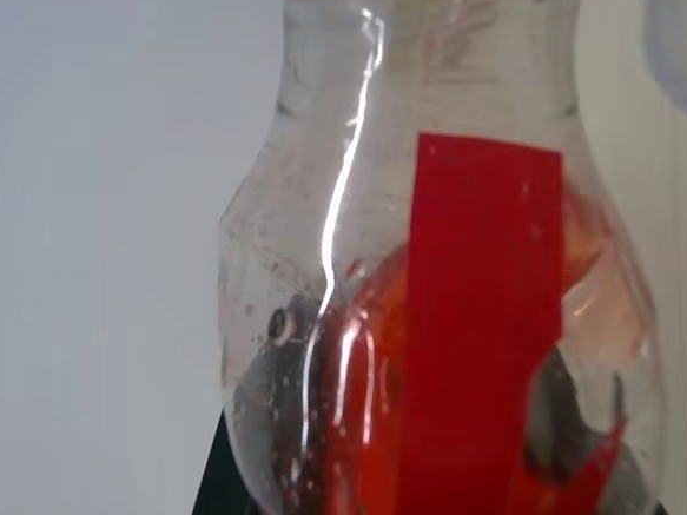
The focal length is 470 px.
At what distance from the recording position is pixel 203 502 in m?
0.063

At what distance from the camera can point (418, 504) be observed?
6.4cm

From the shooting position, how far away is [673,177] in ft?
0.879

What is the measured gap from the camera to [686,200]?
26.4cm

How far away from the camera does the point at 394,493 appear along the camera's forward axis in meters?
0.064
